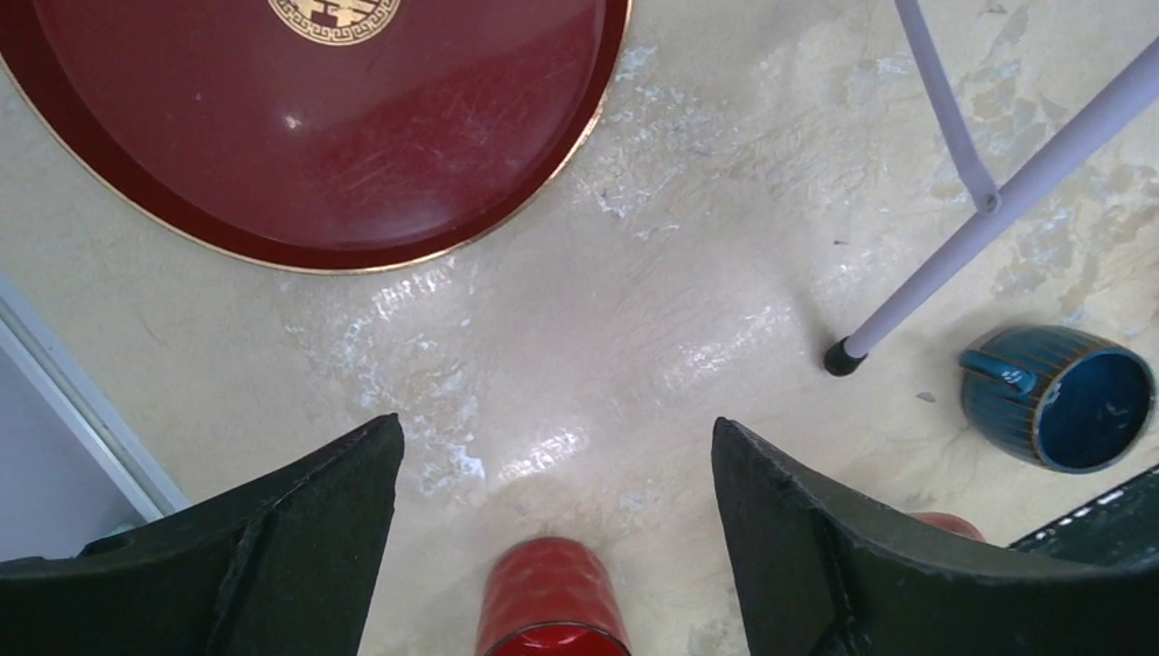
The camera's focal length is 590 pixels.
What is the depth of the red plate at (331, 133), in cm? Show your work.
Real size ≈ 25.5 cm
Opposite edges: (58, 135), (584, 135)
Size in pixels = 584 − 58 = 526 px
Depth = focal length × real size ÷ size in pixels = 590 × 25.5 ÷ 526 = 28.6 cm
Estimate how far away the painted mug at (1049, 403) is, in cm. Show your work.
Real size ≈ 8.0 cm
Opposite edges: (1030, 461), (1074, 330)
Size in pixels = √((1074 − 1030)² + (461 − 330)²) = 138 px
Depth = focal length × real size ÷ size in pixels = 590 × 8.0 ÷ 138 = 34.2 cm
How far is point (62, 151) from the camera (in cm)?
29.8
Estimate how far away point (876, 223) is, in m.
0.358
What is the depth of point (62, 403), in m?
0.334
